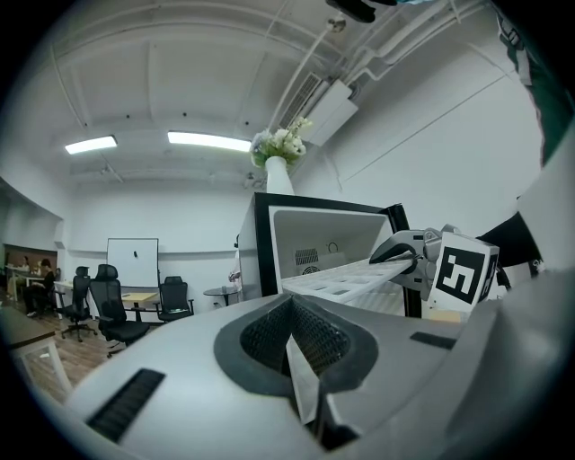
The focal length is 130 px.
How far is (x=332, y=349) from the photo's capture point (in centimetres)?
6.0

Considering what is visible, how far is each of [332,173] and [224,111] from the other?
2.042 metres

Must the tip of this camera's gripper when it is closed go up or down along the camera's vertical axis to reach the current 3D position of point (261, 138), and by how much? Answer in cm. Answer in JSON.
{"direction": "up", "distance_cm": 36.3}

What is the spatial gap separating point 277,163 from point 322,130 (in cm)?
188.3

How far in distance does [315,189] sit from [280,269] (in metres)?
2.334

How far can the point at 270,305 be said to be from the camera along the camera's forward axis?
8.8 cm

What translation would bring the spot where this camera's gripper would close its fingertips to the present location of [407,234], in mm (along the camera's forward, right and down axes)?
(62, 176, -44)

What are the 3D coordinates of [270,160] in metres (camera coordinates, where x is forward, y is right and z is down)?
(0.430, -0.062, -0.230)

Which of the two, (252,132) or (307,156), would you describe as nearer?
(252,132)

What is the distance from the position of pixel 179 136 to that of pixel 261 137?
1857 mm

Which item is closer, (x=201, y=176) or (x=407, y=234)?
(x=407, y=234)

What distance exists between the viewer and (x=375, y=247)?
1.286ft

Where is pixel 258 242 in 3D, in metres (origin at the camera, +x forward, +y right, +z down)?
(0.181, -0.042, 0.019)

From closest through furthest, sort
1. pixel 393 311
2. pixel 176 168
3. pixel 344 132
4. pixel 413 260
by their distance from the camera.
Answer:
pixel 413 260 < pixel 393 311 < pixel 344 132 < pixel 176 168

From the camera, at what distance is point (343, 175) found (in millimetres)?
1938

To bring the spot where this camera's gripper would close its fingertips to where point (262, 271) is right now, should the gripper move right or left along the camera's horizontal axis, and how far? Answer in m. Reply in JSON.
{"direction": "left", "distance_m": 0.043}

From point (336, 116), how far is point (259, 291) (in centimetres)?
221.2

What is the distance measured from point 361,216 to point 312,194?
2.386 m

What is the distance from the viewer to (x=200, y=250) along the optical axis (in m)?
2.388

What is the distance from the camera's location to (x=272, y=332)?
0.080 metres

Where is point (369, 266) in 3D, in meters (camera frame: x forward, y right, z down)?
(0.206, 0.137, 0.066)

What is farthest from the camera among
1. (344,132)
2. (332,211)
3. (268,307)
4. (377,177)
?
(344,132)

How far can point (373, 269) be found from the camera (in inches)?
6.96

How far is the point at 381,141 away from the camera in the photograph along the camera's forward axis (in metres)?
1.359

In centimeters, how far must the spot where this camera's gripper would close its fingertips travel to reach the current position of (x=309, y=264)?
34.0

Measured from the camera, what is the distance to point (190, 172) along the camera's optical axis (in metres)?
2.335

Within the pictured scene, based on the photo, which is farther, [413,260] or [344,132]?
[344,132]
